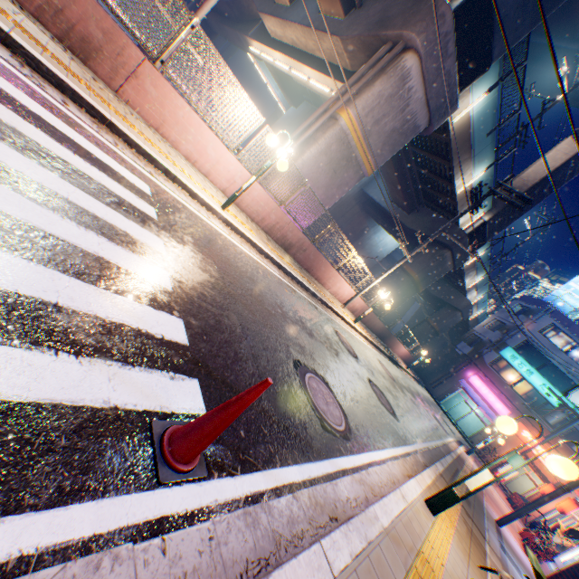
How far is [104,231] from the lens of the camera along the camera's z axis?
9.82 ft

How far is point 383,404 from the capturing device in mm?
8469

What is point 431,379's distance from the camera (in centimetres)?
3403

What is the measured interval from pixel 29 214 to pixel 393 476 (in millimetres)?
6129

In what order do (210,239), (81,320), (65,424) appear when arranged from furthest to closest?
(210,239)
(81,320)
(65,424)

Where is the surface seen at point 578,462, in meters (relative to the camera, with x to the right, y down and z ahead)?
(25.74, 15.43, 25.78)

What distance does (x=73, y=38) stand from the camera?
5.40 meters

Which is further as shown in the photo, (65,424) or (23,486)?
(65,424)

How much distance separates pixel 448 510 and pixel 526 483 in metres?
35.0

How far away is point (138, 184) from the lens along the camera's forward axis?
459 cm

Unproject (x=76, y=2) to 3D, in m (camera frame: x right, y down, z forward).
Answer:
(-3.77, -5.08, 5.12)

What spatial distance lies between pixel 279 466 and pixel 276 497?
31 centimetres

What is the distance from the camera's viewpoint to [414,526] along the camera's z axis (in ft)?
12.6

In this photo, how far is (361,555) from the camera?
249cm

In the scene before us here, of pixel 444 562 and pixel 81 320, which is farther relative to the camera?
pixel 444 562

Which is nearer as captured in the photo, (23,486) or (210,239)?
(23,486)

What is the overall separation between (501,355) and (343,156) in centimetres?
3145

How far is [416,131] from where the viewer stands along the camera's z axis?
40.0ft

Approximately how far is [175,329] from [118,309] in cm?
57

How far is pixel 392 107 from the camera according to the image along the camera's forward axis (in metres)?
10.9

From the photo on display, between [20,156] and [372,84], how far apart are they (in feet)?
36.5

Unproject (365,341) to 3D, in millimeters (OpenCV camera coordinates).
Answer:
(4180, 2844, 15828)

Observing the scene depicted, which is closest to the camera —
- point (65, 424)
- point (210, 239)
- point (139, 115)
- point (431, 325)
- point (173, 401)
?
point (65, 424)
